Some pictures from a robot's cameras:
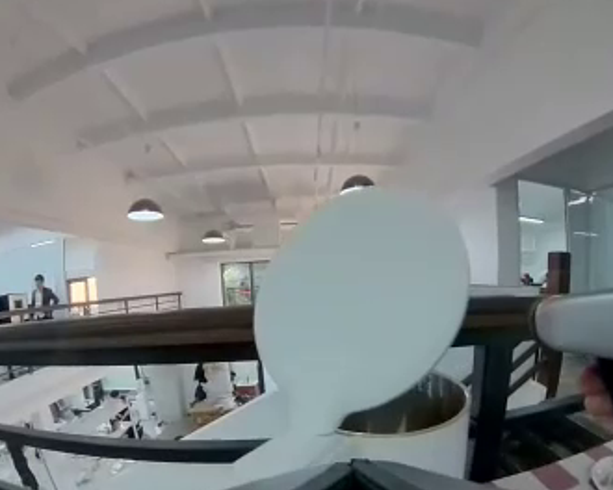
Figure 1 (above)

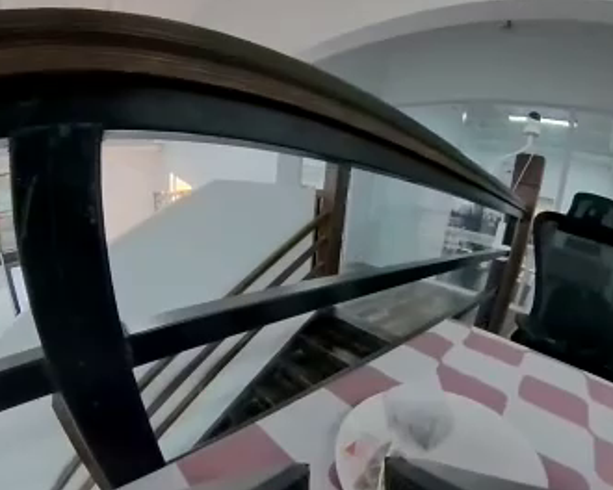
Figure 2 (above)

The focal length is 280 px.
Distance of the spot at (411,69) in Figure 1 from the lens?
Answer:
331 cm
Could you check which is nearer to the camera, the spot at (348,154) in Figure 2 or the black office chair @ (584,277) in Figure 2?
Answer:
the spot at (348,154) in Figure 2
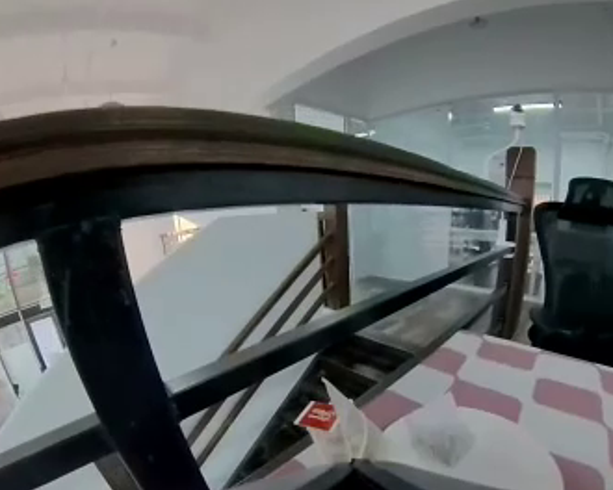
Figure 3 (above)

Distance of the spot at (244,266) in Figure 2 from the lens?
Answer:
190 cm
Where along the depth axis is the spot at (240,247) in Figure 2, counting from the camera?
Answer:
188 cm
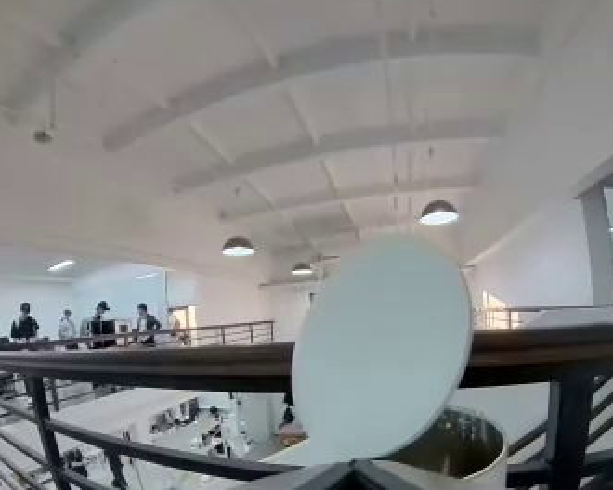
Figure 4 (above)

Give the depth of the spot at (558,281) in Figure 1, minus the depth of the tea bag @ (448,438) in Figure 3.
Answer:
153 cm
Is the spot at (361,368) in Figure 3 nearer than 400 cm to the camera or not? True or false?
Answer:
true
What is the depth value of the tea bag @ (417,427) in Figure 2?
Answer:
16 cm
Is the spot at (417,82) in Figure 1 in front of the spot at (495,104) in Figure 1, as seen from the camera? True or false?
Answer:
false
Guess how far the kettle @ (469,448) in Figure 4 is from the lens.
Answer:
17 cm
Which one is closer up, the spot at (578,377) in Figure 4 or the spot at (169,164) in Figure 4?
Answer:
the spot at (578,377) in Figure 4
